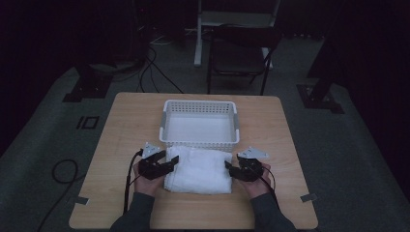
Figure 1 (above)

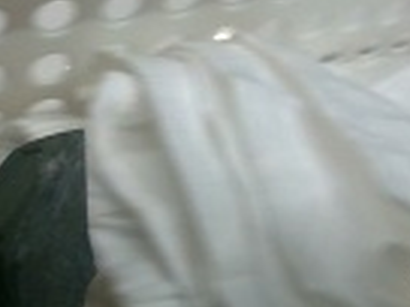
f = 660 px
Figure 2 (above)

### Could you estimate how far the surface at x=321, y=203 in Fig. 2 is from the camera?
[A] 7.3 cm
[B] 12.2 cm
B

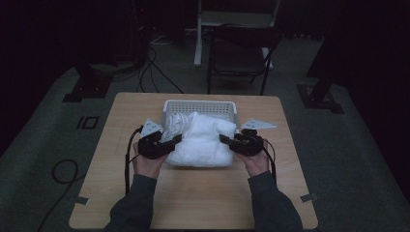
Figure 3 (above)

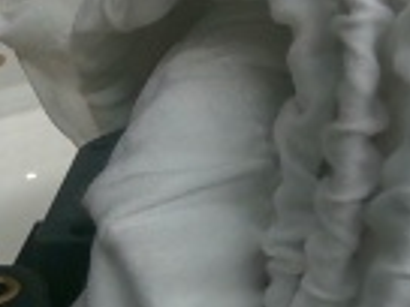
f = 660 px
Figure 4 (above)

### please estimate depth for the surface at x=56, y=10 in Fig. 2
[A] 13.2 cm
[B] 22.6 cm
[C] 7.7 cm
A

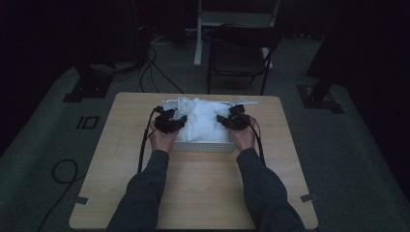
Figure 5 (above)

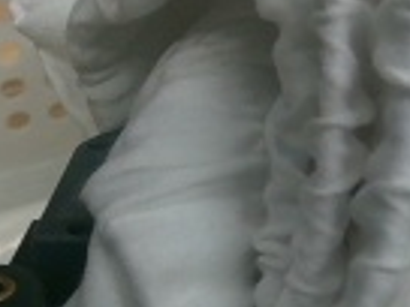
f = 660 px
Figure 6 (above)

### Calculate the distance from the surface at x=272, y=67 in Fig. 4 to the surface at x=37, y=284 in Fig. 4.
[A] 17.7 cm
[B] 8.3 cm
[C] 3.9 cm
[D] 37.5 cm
C

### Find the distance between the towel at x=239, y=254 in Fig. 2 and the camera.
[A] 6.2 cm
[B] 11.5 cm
B

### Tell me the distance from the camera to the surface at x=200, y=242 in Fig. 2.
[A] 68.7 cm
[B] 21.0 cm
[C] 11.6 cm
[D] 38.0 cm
C

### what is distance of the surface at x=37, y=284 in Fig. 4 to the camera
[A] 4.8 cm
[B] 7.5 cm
B

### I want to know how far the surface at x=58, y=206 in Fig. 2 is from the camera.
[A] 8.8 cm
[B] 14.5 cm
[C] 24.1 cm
A

